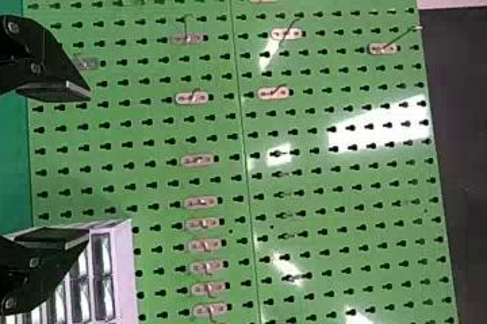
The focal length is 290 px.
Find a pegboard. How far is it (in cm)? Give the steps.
Position in the image: (319, 178)
Endpoints: (31, 162), (436, 162)
Size in the image = 436 - 31 = 405 px
True size ≈ 98.6 cm
Depth = focal length · true size / size in the image = 290 · 98.6 / 405 = 70.6 cm
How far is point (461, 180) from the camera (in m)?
0.803
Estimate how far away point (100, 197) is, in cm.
66.7
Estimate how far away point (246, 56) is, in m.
0.737
